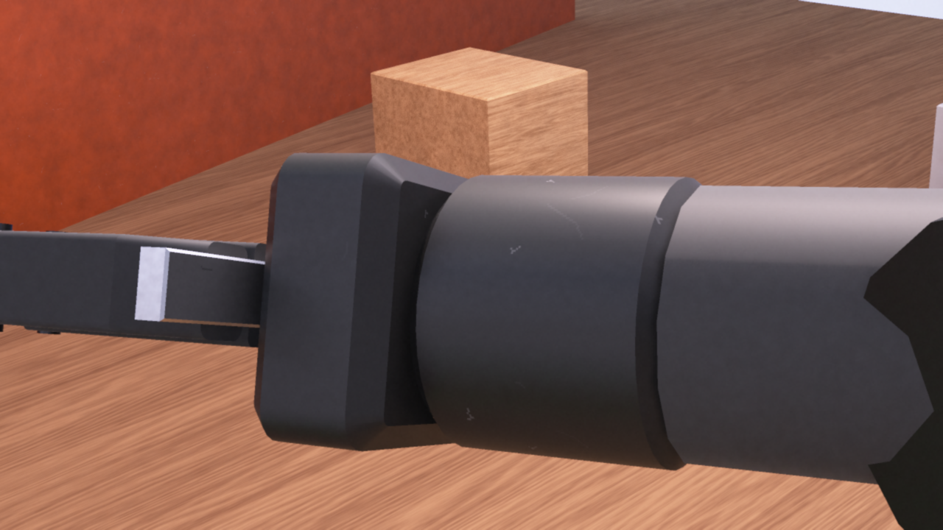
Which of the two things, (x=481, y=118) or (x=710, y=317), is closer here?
(x=710, y=317)

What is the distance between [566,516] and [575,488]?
85mm

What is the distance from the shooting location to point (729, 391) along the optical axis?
0.205 m

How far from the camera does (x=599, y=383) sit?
0.213m

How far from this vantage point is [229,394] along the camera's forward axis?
8.389 ft

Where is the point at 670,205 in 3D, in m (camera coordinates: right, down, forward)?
(0.032, -0.010, 0.218)

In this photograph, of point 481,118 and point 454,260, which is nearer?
point 454,260

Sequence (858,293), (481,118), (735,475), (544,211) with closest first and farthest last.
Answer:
(858,293), (544,211), (735,475), (481,118)

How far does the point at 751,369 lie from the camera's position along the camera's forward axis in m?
0.203

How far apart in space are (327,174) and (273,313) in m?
0.026

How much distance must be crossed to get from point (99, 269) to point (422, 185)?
0.058 meters

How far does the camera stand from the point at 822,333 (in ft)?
0.646

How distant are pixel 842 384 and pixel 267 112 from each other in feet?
12.949

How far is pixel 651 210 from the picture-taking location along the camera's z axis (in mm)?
216

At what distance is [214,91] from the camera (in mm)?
3846

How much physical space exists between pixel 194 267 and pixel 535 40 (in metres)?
5.136

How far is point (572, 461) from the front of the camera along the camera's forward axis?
227.5 centimetres

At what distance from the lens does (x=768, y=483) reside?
7.171 feet

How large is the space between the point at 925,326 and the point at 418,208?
0.285 feet

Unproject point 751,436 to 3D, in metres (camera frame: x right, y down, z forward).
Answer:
(0.044, 0.027, 0.208)

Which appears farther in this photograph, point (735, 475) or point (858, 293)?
point (735, 475)

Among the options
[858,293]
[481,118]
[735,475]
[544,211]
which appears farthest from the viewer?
[481,118]

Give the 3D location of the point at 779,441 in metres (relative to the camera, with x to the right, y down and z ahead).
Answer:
(0.048, 0.027, 0.206)
